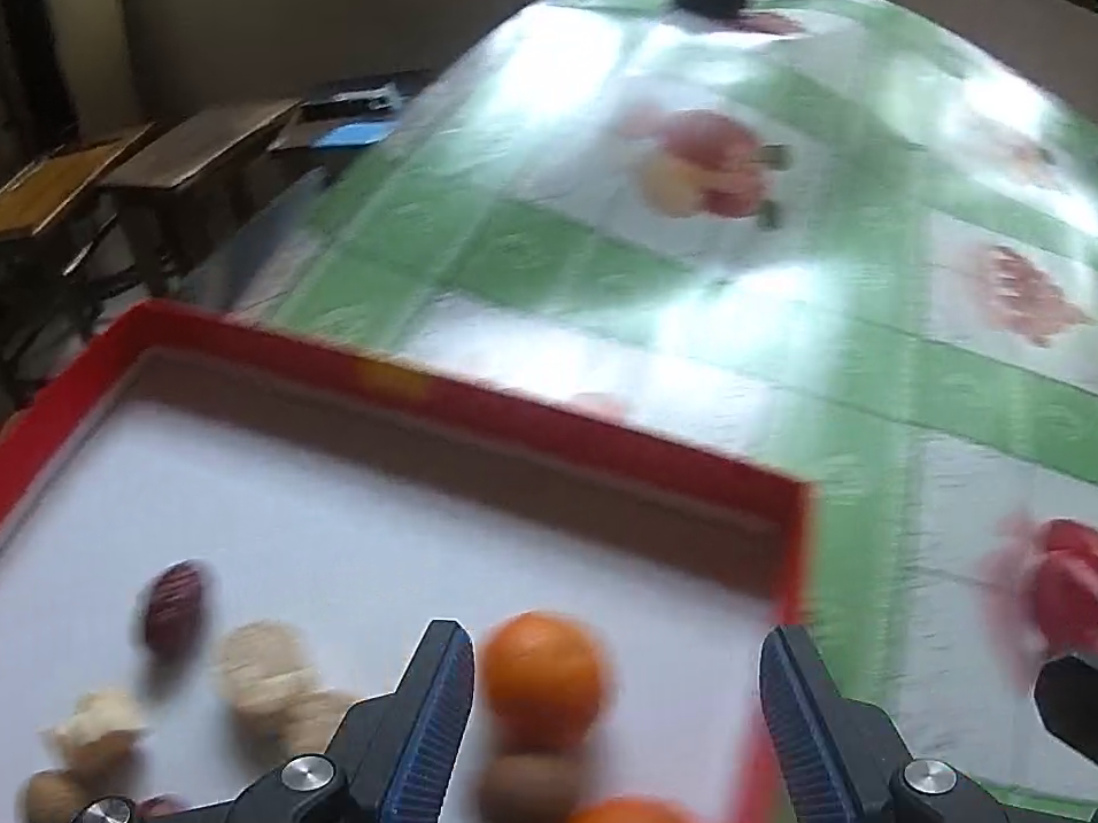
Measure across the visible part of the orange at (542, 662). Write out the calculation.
Actual span ≈ 3.2 cm
Endpoints: (535, 612), (555, 748)
Span in the image = √((555 - 535)² + (748 - 612)²) = 137 px
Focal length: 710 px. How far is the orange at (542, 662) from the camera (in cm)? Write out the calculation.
Distance from the camera = focal length × actual span / span in the image = 710 × 3.2 / 137 = 16.6 cm
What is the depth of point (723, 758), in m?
0.171
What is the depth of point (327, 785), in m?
0.074
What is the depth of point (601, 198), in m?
0.320
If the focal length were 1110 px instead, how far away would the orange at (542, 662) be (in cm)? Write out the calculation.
Distance from the camera = focal length × actual span / span in the image = 1110 × 3.2 / 137 = 25.9 cm
